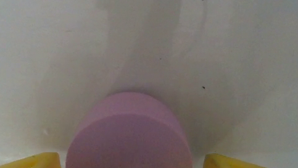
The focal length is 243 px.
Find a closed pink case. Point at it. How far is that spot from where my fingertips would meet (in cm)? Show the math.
Where the fingertips would meet: pixel (131, 164), depth ≈ 9.4 cm
Closed pink case: pixel (129, 164), depth ≈ 7.5 cm
Forward = object depth - fingertip depth = 7.5 - 9.4 = -1.9 cm
Right of the fingertips ≈ -0.1 cm
Down from the fingertips ≈ -0.7 cm
Distance = sqrt(forward^2 + right^2 + down^2) = sqrt((-1.9)^2 + (-0.1)^2 + (-0.7)^2) = 2.0 cm
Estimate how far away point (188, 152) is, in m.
0.07
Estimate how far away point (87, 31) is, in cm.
8.6
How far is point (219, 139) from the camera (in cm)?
9.8
